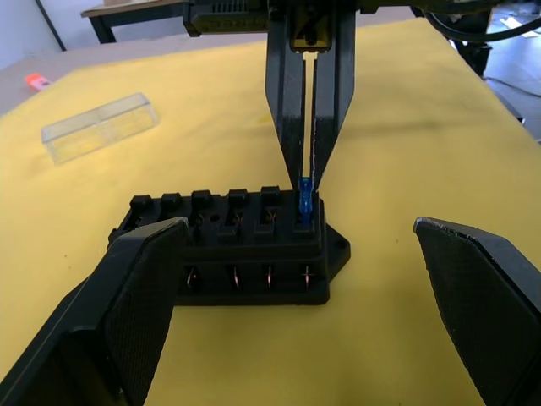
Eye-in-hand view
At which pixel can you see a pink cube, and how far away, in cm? Not in view
Judging from the image, how far is the fuse box at (231,250) from the spot at (232,196) (cm)? Leave out the unit. 2.6
